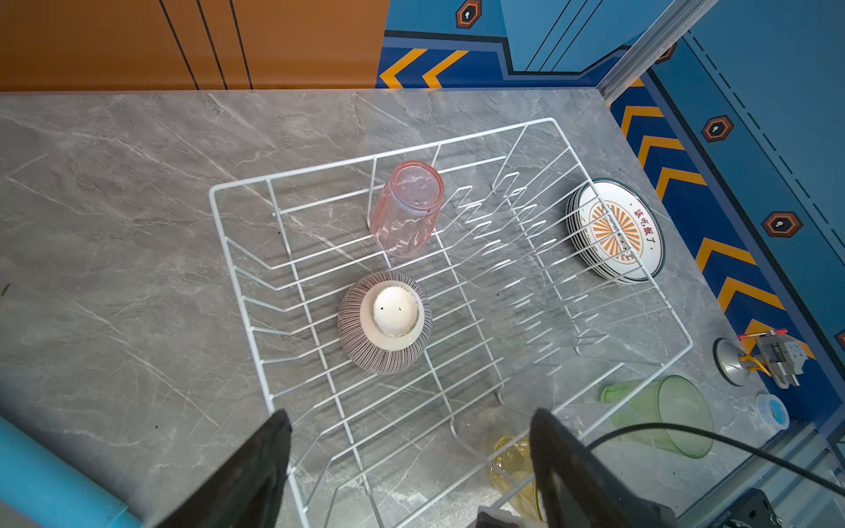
(1) For grasp planning: is the width of the pink tumbler near x=403, y=221 less than 150 millimetres?
Solution: Yes.
(2) For a robot that picked up the green tumbler near x=670, y=400, which way would it carry it to reach the pink tumbler near x=403, y=221, left or right in the frame?
Solution: Left.
(3) Where the dish rack near x=544, y=331 currently is, that's where the green tumbler near x=670, y=400 should go; what's the move in the camera's left/right, up/down and forward/back directions?
Solution: Left: 110 millimetres, then up: 57 millimetres, then forward: 89 millimetres.
(4) Picture-wise, does getting the green tumbler near x=670, y=400 to the pink tumbler near x=403, y=221 require moving it down or up?
Solution: Up.
